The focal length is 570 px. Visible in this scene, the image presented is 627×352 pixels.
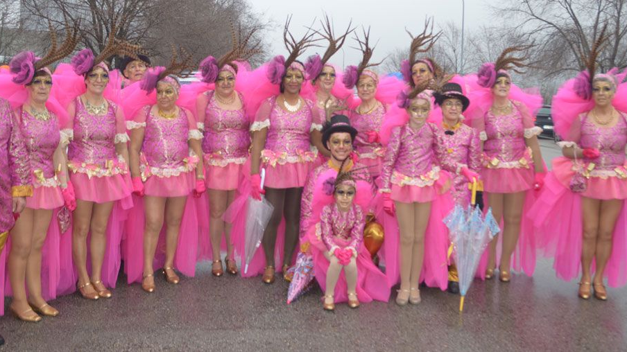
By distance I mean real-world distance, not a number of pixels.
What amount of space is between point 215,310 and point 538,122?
80.2ft

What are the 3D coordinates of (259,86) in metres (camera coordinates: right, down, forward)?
(-0.53, -0.88, 5.60)

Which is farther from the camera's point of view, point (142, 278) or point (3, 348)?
point (142, 278)

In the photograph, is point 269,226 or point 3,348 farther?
point 269,226

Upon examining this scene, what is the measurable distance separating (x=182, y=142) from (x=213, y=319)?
5.43 feet

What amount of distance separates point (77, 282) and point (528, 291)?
4232 millimetres

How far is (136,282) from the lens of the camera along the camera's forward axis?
219 inches

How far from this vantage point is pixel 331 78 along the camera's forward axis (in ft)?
18.9

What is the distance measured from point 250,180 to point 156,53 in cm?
1612

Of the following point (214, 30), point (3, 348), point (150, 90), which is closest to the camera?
point (3, 348)

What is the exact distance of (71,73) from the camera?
483cm

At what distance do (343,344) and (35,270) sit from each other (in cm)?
256

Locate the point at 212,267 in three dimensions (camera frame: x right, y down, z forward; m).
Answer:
(-1.04, 0.94, 5.88)

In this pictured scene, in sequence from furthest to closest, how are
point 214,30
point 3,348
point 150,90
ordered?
point 214,30, point 150,90, point 3,348

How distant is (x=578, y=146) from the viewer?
537 cm

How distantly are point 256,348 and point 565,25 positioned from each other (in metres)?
33.8

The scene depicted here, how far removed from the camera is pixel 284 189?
5.58 m

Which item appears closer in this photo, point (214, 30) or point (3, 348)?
point (3, 348)

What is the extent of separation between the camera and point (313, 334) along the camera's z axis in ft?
14.5

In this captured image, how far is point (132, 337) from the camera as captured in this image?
14.0 ft

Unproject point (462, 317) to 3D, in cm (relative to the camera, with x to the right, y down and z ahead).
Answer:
(124, 119, 482)

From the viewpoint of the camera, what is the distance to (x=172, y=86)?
516 centimetres

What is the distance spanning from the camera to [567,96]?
545cm
